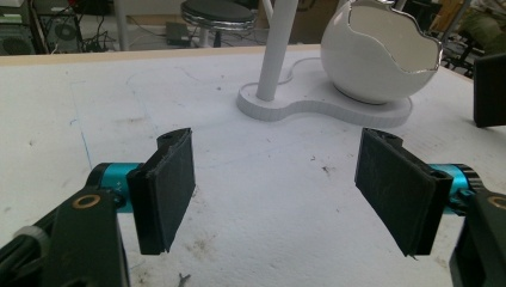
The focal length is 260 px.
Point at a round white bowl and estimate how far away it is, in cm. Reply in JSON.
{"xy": [380, 56], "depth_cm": 26.0}
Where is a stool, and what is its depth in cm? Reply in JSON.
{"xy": [216, 14], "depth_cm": 100.3}
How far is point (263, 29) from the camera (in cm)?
277.6
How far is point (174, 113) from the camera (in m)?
0.26
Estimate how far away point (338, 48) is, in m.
0.28
